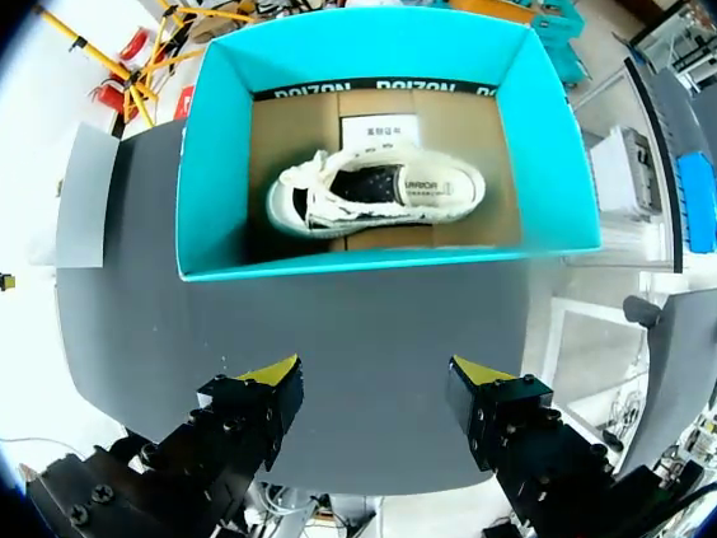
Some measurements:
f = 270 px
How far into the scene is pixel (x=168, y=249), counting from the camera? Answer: About 0.369 metres
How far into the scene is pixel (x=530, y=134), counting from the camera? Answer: About 0.262 metres
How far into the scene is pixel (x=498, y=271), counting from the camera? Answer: About 0.337 metres
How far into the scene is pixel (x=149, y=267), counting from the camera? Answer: About 0.373 metres
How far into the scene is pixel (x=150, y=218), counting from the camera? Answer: About 0.372 metres
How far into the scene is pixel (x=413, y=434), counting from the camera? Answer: About 0.351 metres
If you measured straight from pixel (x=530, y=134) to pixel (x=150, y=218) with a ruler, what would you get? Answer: About 0.613 metres
